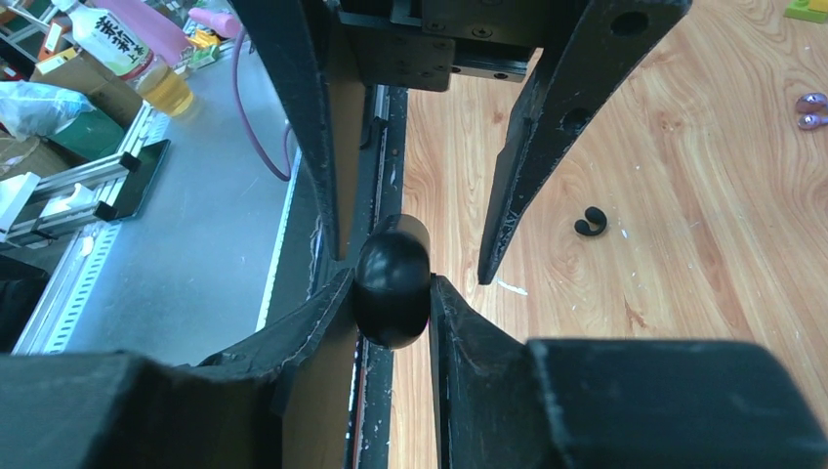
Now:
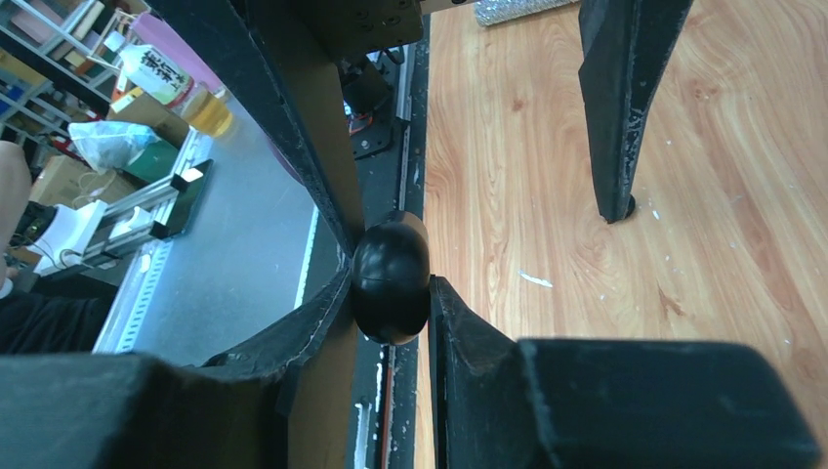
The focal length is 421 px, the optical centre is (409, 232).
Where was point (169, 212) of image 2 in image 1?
[117, 192]
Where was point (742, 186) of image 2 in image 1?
[700, 213]
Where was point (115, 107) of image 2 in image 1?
[42, 68]
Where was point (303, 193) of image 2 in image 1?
[274, 184]
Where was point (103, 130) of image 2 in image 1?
[27, 92]
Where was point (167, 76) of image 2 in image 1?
[124, 46]
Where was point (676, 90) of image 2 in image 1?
[645, 119]
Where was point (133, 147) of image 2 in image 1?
[62, 114]
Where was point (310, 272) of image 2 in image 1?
[280, 266]
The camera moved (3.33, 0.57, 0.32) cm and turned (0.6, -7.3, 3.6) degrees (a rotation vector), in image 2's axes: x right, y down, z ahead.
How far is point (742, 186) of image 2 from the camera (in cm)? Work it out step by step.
In image 1: (700, 213)
Lens distortion: small
Without the rotation = (700, 213) rotated by (-0.6, 7.3, -3.6) degrees = (785, 194)
Disparity in x = 785 − 742 = 43 px
Pixels from centre = 785 − 409 = 376 px
Depth = (focal length × move right − pixels from centre × move ahead) ÷ disparity = (421 × 3.33 − 376 × 0.32) ÷ 43 = (1401.93 − 120.32) ÷ 43 = 1281.61 ÷ 43 = 29.8 cm
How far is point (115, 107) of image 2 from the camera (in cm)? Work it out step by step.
In image 1: (42, 68)
Lens distortion: small
Without the rotation = (42, 68) rotated by (-0.6, 7.3, -3.6) degrees = (120, 108)
Disparity in x = 120 − 115 = 5 px, too small to triangulate
Depth by eye ≈ 290.2 cm
